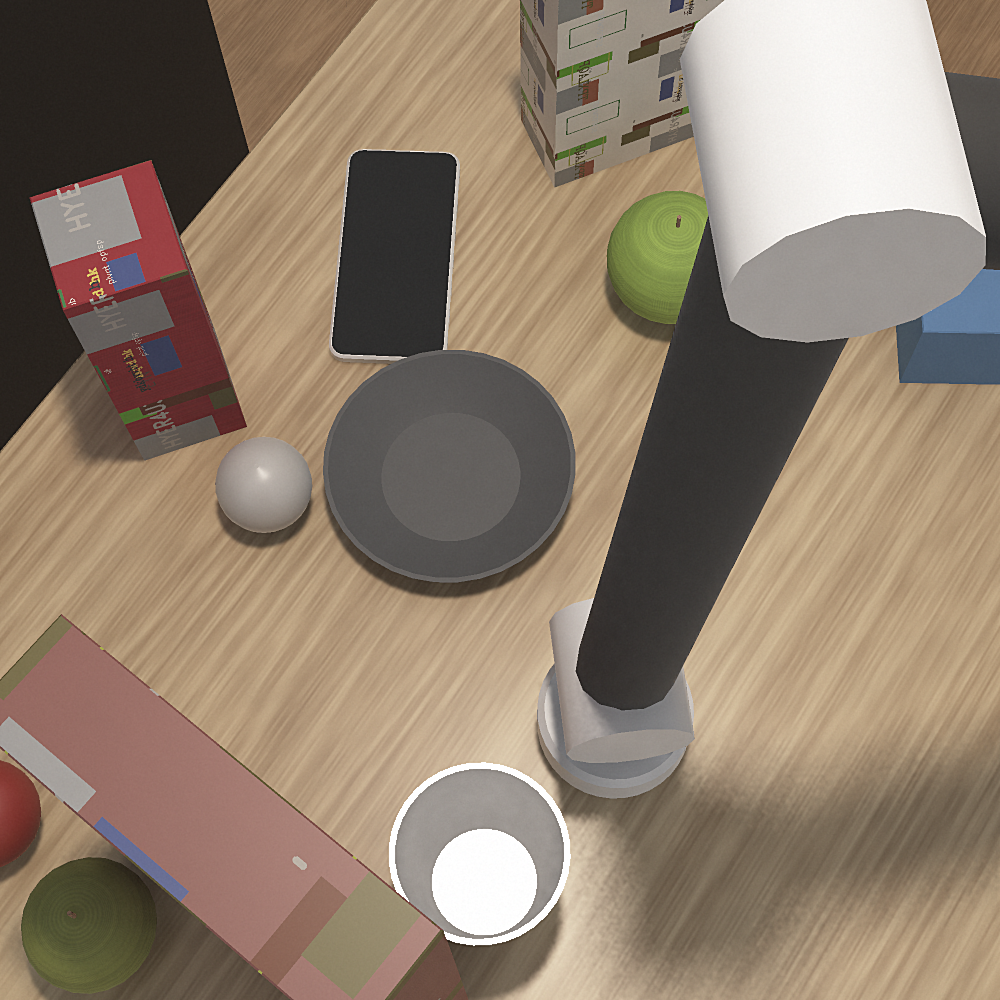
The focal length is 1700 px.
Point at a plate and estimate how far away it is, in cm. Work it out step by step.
Location: (449, 466)
Opposite edges: (323, 466), (575, 466)
Size in the image = 575 - 323 = 252 px
True size: about 15.0 cm
Depth = focal length * true size / size in the image = 1700 * 15.0 / 252 = 101.2 cm
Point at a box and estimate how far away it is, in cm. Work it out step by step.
Location: (138, 308)
Opposite edges: (77, 334), (199, 289)
Size in the image = sqrt((199 - 77)^2 + (334 - 289)^2) = 130 px
True size: about 6.8 cm
Depth = focal length * true size / size in the image = 1700 * 6.8 / 130 = 88.9 cm
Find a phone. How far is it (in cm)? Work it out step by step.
Location: (395, 255)
Opposite edges: (338, 252), (453, 261)
Size in the image = sqrt((453 - 338)^2 + (261 - 252)^2) = 115 px
True size: about 7.4 cm
Depth = focal length * true size / size in the image = 1700 * 7.4 / 115 = 109.4 cm
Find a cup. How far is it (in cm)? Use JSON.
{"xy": [480, 852], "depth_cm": 94.6}
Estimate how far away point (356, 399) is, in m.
1.029
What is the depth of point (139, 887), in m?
0.902
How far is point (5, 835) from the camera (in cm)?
91.2
